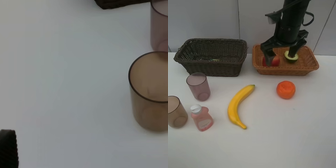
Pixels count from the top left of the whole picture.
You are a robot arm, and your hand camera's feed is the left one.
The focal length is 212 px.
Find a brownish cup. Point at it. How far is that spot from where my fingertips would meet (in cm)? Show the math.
Where the fingertips would meet: pixel (104, 139), depth ≈ 10.2 cm
Brownish cup: pixel (160, 93), depth ≈ 30.3 cm
Ahead = object depth - fingertip depth = 30.3 - 10.2 = 20.1 cm
Right of the fingertips ≈ 9.3 cm
Down from the fingertips ≈ 0.8 cm
Straight-line distance = sqrt(ahead^2 + right^2 + down^2) = sqrt(20.1^2 + 9.3^2 + 0.8^2) = 22.2 cm
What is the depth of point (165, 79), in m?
0.289
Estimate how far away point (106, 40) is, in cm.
39.4
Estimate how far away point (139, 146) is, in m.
0.287
